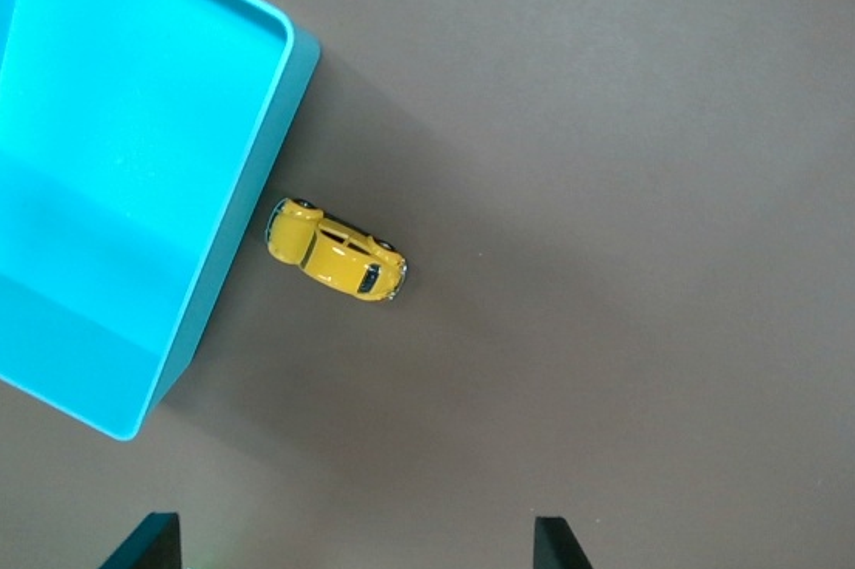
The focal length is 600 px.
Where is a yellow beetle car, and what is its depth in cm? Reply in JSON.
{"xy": [336, 252], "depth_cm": 44.1}
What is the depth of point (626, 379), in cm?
48.4
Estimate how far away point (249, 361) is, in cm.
52.5
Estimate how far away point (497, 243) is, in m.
0.460
